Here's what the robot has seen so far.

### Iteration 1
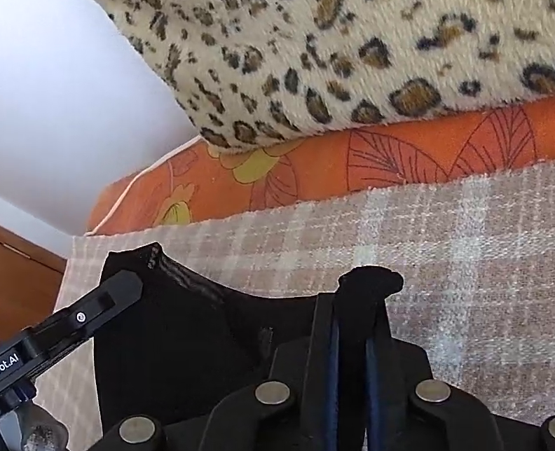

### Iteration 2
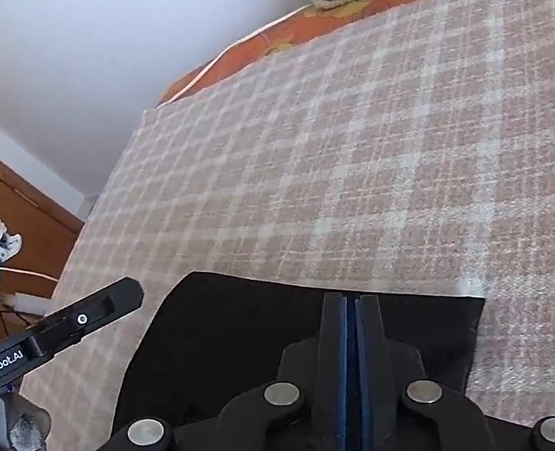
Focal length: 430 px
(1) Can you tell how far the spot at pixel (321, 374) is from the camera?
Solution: 8.6 cm
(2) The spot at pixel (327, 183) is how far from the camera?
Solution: 27.7 cm
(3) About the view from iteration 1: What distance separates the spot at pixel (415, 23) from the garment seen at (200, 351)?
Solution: 17.4 cm
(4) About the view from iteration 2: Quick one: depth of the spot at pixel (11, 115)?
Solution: 129.2 cm
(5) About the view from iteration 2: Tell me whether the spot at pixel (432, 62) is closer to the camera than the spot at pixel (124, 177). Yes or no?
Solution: yes
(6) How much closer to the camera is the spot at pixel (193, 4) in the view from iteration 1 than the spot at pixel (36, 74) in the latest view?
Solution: 78.0 cm
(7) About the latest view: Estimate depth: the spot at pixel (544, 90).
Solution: 19.9 cm
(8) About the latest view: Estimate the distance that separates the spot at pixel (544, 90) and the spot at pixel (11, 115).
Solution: 157.5 cm
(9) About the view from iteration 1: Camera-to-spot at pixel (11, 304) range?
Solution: 140.0 cm
